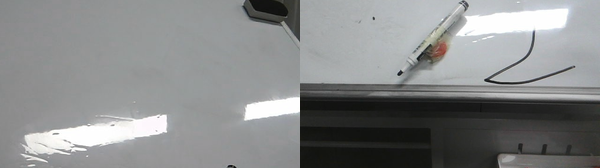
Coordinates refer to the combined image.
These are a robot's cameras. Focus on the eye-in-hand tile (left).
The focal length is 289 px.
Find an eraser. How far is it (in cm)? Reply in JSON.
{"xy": [266, 7], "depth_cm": 71.4}
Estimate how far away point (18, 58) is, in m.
0.413
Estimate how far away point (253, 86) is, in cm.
56.5
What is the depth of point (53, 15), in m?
0.481
